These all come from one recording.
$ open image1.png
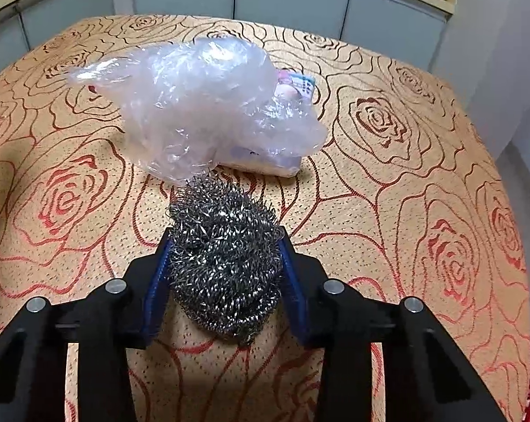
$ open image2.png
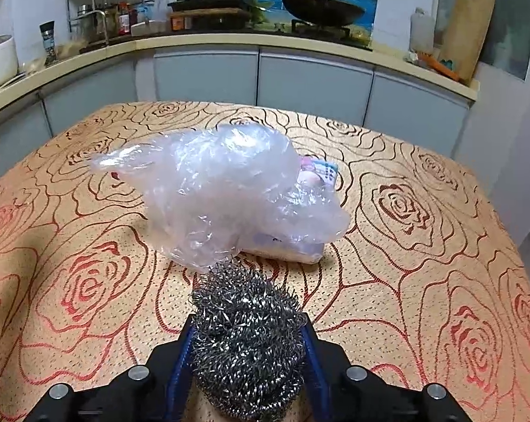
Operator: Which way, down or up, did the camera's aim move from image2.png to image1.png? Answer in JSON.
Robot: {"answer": "down"}
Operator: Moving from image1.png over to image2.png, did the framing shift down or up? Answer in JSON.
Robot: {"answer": "up"}
